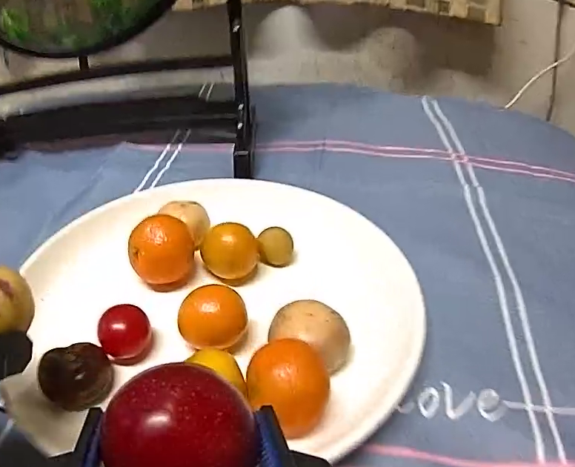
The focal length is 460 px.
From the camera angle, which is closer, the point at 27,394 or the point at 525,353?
the point at 27,394

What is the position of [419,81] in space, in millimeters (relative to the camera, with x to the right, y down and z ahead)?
(336, -374, 1052)

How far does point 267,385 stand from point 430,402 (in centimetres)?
9.7

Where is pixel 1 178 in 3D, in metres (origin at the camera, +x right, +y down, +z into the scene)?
(-0.327, -0.076, 0.457)

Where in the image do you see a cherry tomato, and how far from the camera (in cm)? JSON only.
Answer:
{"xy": [124, 330], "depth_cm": 23.4}

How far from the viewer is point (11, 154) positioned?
516 millimetres

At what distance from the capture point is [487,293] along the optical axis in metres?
0.29

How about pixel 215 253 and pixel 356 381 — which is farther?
pixel 215 253

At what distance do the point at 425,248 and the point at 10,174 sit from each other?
1.472ft

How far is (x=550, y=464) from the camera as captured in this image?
19.0 centimetres

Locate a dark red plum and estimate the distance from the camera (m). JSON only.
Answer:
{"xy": [180, 434], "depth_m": 0.086}

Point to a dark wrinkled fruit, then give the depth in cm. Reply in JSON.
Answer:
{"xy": [74, 375], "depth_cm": 20.6}

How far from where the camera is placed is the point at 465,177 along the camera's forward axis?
0.42 meters

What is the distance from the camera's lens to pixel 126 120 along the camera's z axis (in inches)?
18.87

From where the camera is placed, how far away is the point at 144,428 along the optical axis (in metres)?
0.09

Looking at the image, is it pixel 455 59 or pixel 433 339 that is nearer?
pixel 433 339

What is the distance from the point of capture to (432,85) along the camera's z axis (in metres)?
1.05

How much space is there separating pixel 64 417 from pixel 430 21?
1.07 metres

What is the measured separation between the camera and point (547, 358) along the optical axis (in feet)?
0.81
